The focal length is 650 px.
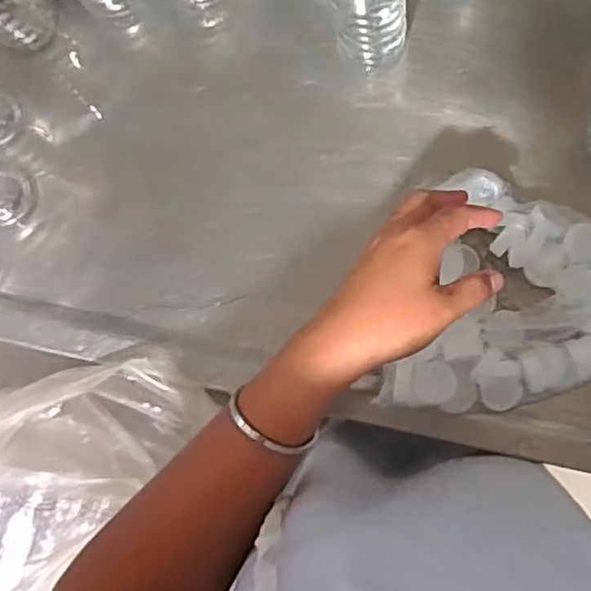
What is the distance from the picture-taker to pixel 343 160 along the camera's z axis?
54.5cm

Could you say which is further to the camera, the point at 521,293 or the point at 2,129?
the point at 2,129

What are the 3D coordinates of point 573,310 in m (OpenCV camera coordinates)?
(0.204, 0.011, 0.446)

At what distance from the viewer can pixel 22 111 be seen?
60.1cm

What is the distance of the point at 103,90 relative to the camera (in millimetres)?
610

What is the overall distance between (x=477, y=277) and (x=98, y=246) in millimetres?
335

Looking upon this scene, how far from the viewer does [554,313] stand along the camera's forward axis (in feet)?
1.450

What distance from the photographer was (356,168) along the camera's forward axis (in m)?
0.539

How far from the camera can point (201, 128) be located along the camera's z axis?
1.921 ft

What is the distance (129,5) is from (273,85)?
133 millimetres

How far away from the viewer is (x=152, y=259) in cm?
56.1

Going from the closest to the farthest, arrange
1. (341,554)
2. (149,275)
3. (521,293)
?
(341,554)
(521,293)
(149,275)

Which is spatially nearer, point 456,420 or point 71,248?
point 456,420

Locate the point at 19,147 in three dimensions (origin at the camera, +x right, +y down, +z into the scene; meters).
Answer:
(-0.220, -0.124, 0.591)

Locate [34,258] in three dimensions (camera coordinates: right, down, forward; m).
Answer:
(-0.206, -0.032, 0.584)

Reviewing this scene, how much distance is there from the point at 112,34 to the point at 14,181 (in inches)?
5.98

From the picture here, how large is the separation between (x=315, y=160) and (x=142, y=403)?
24.7 centimetres

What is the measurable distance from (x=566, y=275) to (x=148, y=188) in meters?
0.350

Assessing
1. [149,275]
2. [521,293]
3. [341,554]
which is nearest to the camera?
[341,554]

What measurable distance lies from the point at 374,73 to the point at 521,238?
20.9 cm

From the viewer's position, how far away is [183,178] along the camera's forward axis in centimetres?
57.1

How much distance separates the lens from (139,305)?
1.804 feet
